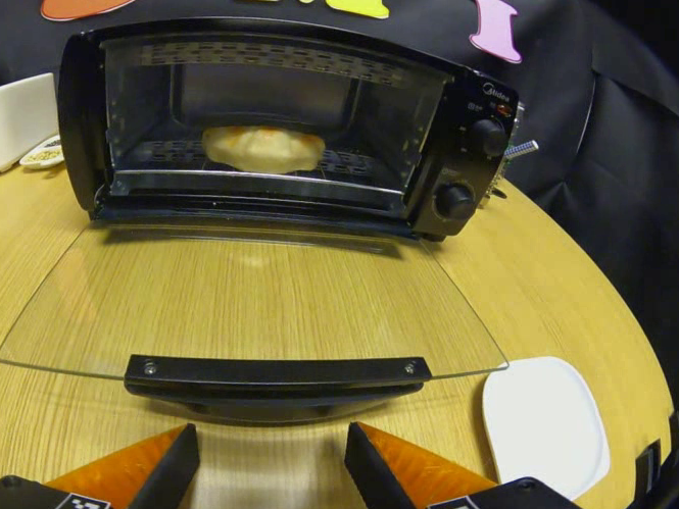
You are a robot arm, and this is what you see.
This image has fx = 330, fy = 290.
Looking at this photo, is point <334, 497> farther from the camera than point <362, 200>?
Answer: Nope.
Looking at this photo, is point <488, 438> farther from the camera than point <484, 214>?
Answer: Nope.
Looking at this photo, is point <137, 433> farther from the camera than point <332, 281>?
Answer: Nope.
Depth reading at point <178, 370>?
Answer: About 10 cm.
